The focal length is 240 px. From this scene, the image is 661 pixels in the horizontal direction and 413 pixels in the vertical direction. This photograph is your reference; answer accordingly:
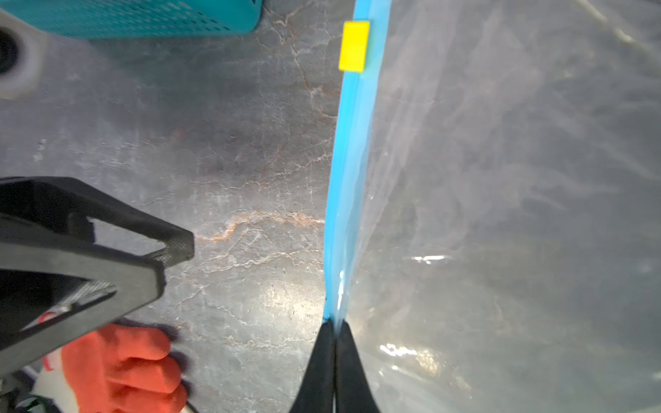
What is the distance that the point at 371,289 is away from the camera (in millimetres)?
189

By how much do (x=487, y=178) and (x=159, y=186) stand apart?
0.307 metres

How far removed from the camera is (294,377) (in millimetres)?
214

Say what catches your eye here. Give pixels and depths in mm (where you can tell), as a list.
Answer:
- zipper [352,157]
- zip-top bag [508,177]: 157 mm
- table [244,177]: 227 mm

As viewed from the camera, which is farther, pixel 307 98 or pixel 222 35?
pixel 222 35

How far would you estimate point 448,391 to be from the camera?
17.3cm

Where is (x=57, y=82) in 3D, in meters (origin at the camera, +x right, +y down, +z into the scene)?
(-0.364, -0.156, 0.323)

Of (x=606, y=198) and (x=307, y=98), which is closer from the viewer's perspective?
(x=606, y=198)

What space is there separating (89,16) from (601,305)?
0.440 m

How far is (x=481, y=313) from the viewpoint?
0.541ft

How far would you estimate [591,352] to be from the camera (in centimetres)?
14.6

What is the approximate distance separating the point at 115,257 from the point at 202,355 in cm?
19.5

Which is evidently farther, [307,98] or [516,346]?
[307,98]

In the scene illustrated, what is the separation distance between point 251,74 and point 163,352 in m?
0.266

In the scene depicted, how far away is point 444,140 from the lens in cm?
16.9

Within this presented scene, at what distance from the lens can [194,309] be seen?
0.823 ft

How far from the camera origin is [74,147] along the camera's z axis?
313mm

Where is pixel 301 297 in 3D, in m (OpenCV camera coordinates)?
(-0.024, 0.072, 0.210)
